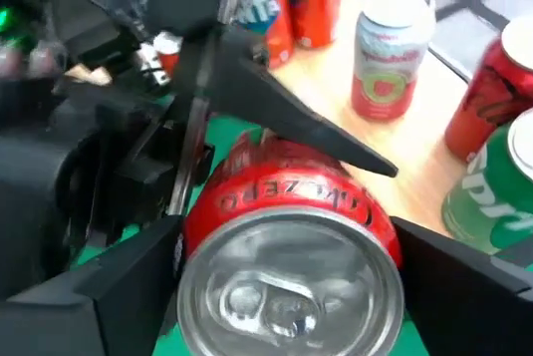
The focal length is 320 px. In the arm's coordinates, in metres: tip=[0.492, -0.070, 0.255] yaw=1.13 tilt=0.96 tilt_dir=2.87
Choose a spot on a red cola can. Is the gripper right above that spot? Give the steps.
Red cola can: at (291, 234)
Going straight down, the gripper lands at: (289, 231)
Offset right in the image ≈ 0.005 m
Offset up in the image ≈ -0.015 m
Image right, in the arm's axes = (cos(yaw), sin(yaw)) = (cos(1.13), sin(1.13)) = (0.427, 0.904)
Image up, in the arm's axes = (-sin(yaw), cos(yaw)) = (-0.904, 0.427)
Move = offset right * image right + offset up * image up = 0.005 * (0.427, 0.904) + (-0.015) * (-0.904, 0.427) = (0.016, -0.002) m
Target = tip + move = (0.492, -0.070) + (0.016, -0.002) = (0.508, -0.072) m
Length of the move = sqrt(0.016^2 + (-0.002)^2) = 0.016 m
Lined up (within 0.02 m)? 0.016 < 0.02, so yes
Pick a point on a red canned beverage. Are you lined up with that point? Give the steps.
Red canned beverage: at (315, 21)
Going straight down, the gripper lands at: (289, 231)
Offset right in the image ≈ 0.028 m
Offset up in the image ≈ 0.323 m
Image right, in the arm's axes = (cos(yaw), sin(yaw)) = (cos(1.13), sin(1.13)) = (0.427, 0.904)
Image up, in the arm's axes = (-sin(yaw), cos(yaw)) = (-0.904, 0.427)
Move = offset right * image right + offset up * image up = 0.028 * (0.427, 0.904) + 0.323 * (-0.904, 0.427) = (-0.280, 0.163) m
Target = tip + move = (0.492, -0.070) + (-0.280, 0.163) = (0.212, 0.093) m
Length of the move = sqrt((-0.280)^2 + 0.163^2) = 0.324 m
Lined up (within 0.02 m)? 0.324 >= 0.02, so no
